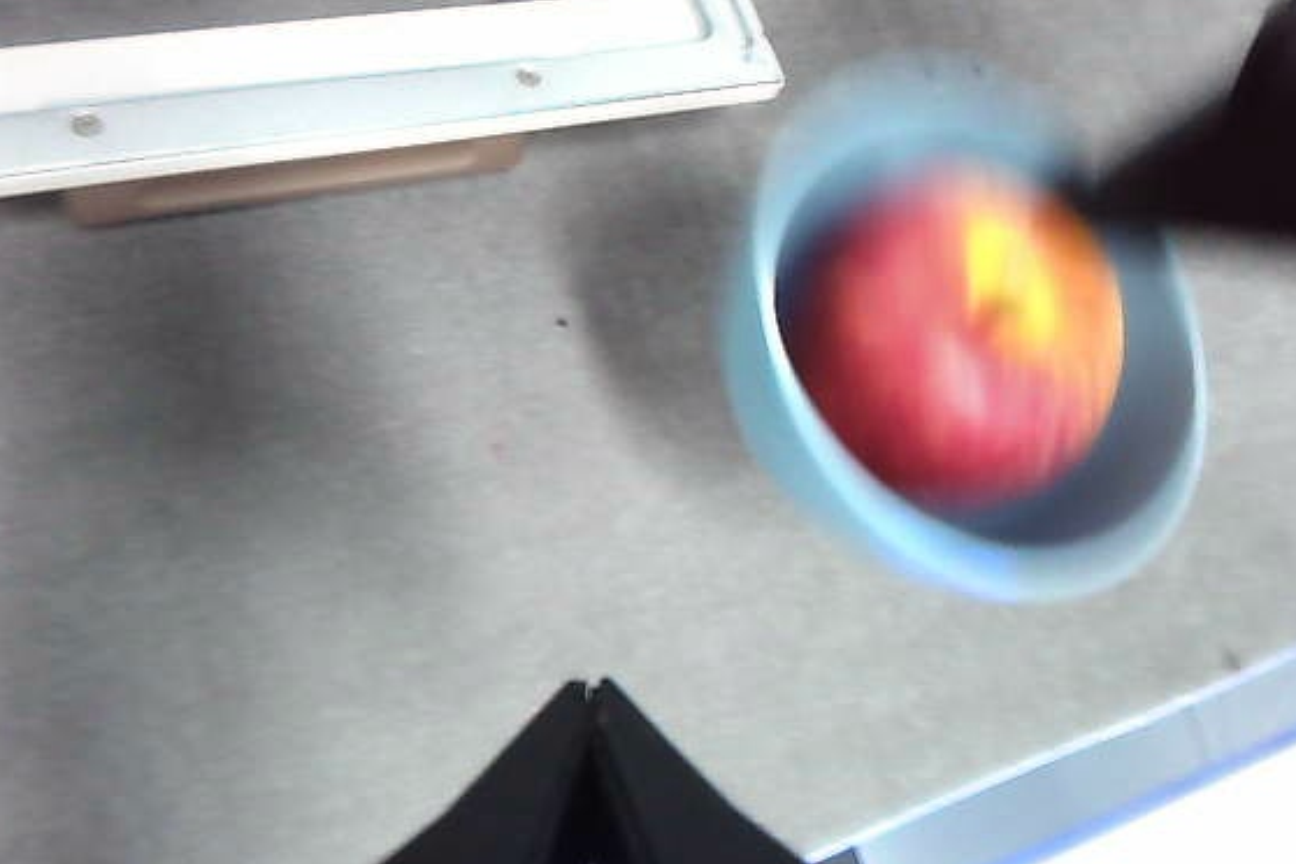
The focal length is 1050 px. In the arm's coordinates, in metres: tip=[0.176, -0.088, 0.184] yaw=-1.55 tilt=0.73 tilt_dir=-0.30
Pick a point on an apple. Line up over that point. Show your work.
Apple: at (958, 340)
Going straight down, the gripper lands at: (413, 812)
Gap right in the picture ≈ 0.121 m
Gap up in the picture ≈ 0.114 m
Picture right, in the arm's axes = (cos(yaw), sin(yaw)) = (cos(-1.55), sin(-1.55)) = (0.021, -1.000)
Picture up, in the arm's axes = (-sin(yaw), cos(yaw)) = (1.000, 0.021)
Move = gap right × picture right + gap up × picture up = 0.121 × (0.021, -1.000) + 0.114 × (1.000, 0.021) = (0.117, -0.119) m
Target = tip + move = (0.176, -0.088) + (0.117, -0.119) = (0.293, -0.207) m
Length of the move = √(0.117² + (-0.119)²) = 0.167 m
Lined up before moving (within 0.02 m)? 0.167 ≥ 0.02, so no
